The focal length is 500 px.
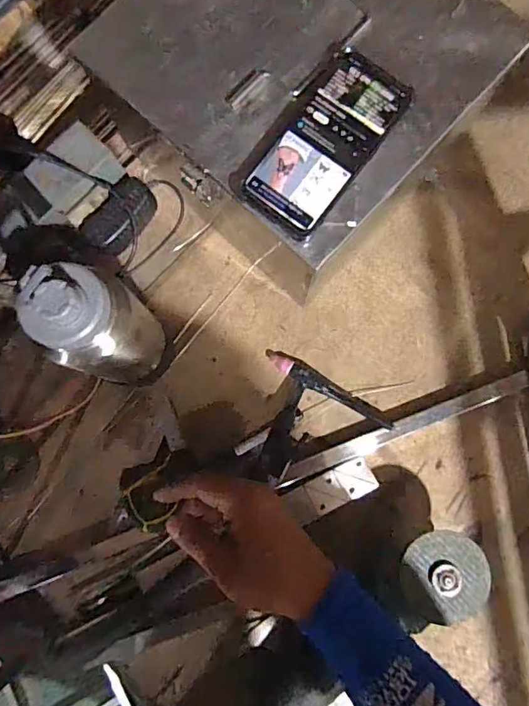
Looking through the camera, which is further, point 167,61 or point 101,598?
point 101,598

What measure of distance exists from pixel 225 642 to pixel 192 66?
60.9 centimetres

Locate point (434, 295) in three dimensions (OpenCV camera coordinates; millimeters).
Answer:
(215, -74, 624)

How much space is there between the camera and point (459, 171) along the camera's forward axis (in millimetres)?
637

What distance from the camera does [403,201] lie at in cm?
63.2

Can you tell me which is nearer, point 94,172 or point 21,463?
point 94,172

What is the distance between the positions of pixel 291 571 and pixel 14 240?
0.382 meters

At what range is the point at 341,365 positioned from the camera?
0.620 m

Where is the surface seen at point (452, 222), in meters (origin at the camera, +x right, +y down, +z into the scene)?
(0.242, -0.169, 0.629)

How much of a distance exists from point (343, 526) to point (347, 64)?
476mm

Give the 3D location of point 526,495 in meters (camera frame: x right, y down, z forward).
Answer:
(0.312, 0.168, 0.599)

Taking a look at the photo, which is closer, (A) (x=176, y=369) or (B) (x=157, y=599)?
(B) (x=157, y=599)

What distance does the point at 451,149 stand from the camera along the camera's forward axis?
2.071 feet

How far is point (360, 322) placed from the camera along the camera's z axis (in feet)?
2.055

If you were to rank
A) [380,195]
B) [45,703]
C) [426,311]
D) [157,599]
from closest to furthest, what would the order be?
[380,195]
[157,599]
[426,311]
[45,703]

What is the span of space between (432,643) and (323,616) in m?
0.267

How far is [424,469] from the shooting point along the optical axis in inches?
23.84

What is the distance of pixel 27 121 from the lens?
3.035ft

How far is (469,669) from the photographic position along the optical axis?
0.587 metres

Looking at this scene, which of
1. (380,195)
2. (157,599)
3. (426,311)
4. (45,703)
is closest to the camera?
(380,195)

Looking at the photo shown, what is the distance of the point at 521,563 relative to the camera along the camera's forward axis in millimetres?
595

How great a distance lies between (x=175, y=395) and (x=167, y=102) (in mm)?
332

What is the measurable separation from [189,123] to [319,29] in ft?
0.494
